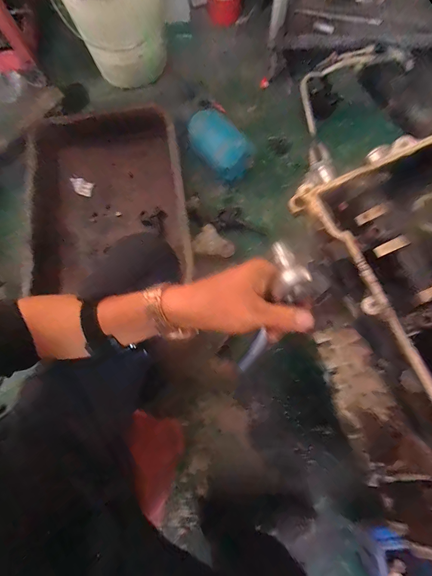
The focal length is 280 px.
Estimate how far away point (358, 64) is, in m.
0.883
